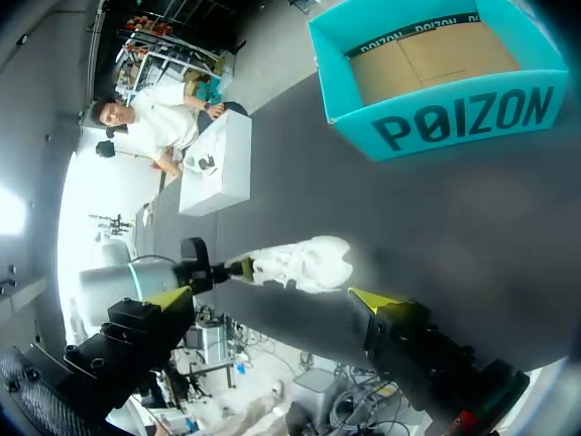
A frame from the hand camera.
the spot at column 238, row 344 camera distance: 71.0 in
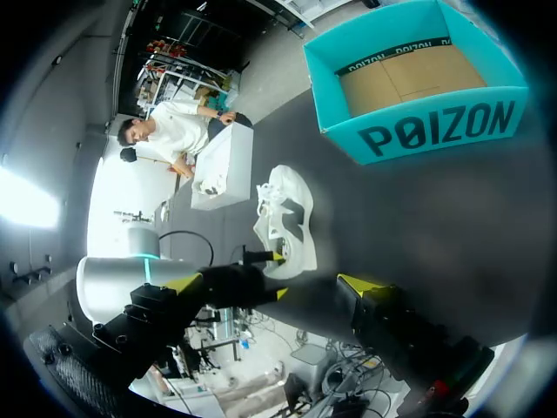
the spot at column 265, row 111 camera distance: 80.2 in
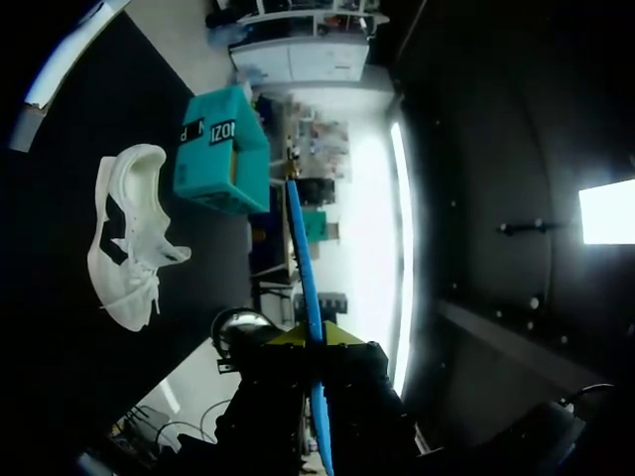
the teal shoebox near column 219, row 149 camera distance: 15.2 in
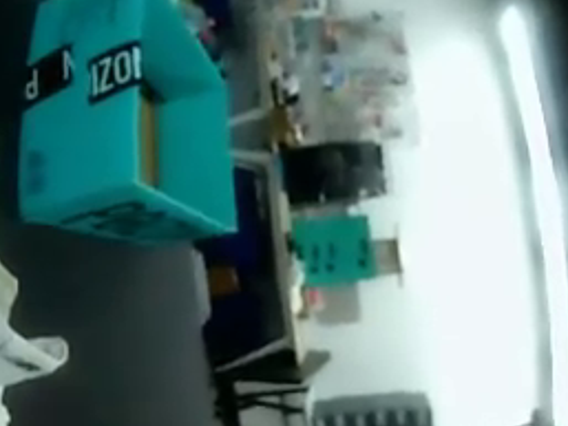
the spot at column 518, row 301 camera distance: 117.5 in
